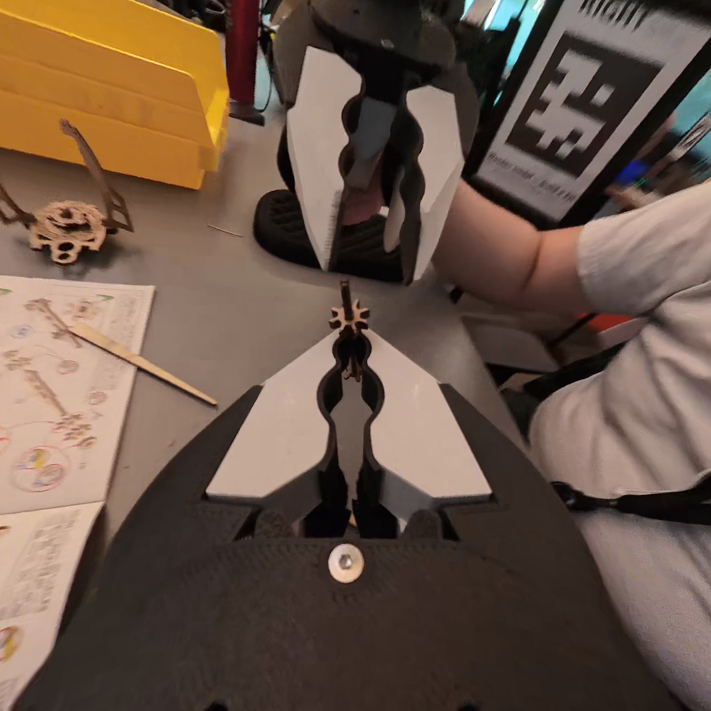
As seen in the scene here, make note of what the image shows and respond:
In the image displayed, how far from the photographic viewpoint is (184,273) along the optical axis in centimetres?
25.0

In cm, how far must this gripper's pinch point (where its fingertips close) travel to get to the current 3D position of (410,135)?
8.9

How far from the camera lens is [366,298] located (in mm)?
305

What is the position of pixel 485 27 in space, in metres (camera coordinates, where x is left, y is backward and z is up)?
(-0.473, -1.083, 1.189)

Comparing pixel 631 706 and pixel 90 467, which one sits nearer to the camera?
pixel 631 706

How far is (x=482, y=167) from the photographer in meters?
0.618

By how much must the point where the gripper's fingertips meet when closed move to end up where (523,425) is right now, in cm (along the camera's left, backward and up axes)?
(-24.1, -27.3, -11.4)

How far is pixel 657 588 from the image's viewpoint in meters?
0.255

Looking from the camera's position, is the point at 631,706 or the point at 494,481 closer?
the point at 631,706

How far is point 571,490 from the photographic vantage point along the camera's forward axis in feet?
1.011

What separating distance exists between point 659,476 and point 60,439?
440mm

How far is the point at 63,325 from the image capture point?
0.623ft

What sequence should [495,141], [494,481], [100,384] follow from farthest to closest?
[495,141] > [100,384] > [494,481]

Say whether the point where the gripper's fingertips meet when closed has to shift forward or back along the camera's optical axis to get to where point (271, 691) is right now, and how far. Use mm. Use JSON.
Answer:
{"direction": "back", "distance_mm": 115}

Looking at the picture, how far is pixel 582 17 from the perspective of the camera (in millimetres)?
439

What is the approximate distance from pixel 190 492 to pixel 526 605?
0.066 m

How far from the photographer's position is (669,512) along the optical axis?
0.797ft

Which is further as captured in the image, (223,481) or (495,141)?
(495,141)

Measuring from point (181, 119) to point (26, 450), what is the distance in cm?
29.0

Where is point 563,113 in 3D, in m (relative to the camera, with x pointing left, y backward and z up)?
(-0.351, -0.503, 0.407)

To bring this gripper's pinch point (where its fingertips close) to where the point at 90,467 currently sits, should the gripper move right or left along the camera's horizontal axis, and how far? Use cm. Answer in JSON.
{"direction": "left", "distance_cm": 13.1}

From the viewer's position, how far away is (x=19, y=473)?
0.458 feet

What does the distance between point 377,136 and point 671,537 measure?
0.384 meters

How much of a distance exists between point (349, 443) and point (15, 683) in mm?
156

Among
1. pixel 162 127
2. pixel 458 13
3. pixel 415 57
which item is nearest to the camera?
pixel 415 57

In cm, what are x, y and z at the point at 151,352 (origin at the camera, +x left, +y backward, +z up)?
(13.6, -19.8, 0.2)

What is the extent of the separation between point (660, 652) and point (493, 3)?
5.624m
